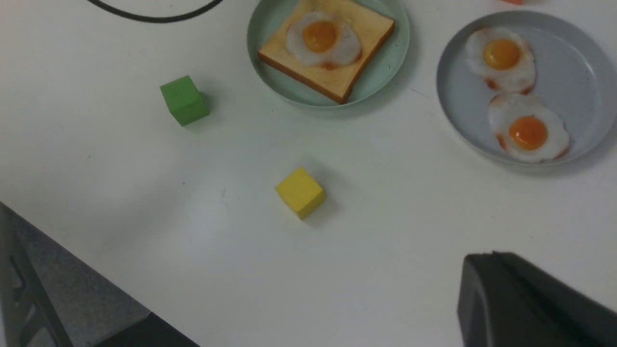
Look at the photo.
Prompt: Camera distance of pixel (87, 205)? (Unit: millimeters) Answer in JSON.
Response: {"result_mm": 482}

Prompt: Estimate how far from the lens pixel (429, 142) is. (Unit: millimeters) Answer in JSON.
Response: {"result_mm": 472}

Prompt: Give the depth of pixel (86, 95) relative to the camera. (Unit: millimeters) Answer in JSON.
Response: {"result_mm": 527}

